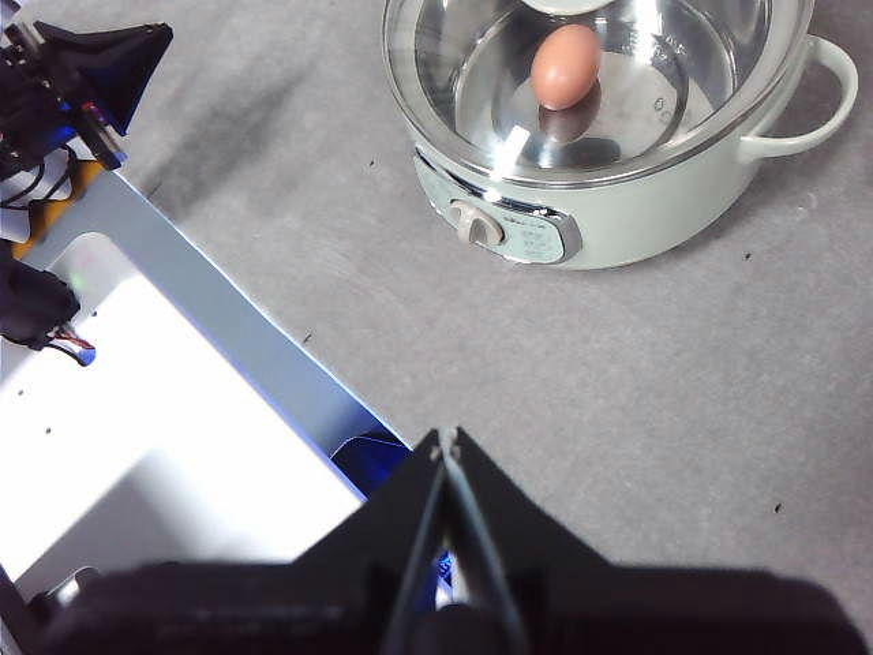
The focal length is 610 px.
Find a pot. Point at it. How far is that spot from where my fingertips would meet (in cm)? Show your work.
Where the fingertips would meet: at (446, 444), depth ≈ 13.4 cm
Pot: at (641, 191), depth ≈ 33.0 cm
Ahead = object depth - fingertip depth = 33.0 - 13.4 = 19.6 cm
Right of the fingertips ≈ 10.4 cm
Down from the fingertips ≈ -9.8 cm
Distance = √(ahead² + right² + down²) = √(19.6² + 10.4² + (-9.8)²) = 24.3 cm
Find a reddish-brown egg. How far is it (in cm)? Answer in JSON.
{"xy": [566, 66], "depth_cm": 40.7}
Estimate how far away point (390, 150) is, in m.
0.522
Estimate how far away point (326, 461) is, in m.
0.449
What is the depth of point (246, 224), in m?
0.535
